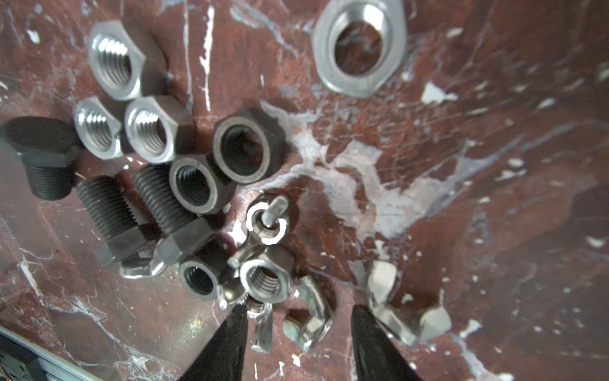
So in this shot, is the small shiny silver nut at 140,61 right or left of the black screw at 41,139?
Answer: right
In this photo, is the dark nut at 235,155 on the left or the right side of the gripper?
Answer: left
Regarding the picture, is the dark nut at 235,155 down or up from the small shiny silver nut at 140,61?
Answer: down
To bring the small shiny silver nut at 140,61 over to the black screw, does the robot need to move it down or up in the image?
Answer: down
